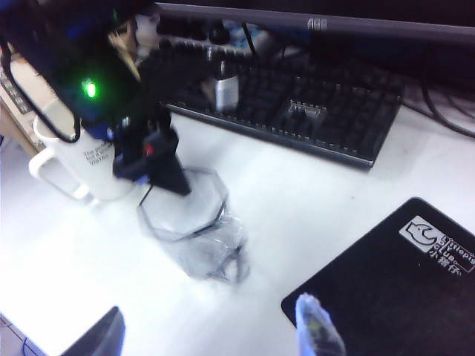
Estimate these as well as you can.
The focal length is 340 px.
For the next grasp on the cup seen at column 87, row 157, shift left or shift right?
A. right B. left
B.
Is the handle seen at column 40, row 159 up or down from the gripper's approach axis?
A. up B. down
B.
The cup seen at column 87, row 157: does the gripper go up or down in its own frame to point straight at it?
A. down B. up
A.
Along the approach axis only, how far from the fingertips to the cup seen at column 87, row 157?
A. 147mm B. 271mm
B.
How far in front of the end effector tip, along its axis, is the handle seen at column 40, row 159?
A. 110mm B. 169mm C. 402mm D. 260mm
D.
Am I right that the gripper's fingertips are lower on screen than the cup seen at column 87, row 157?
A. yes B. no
A.
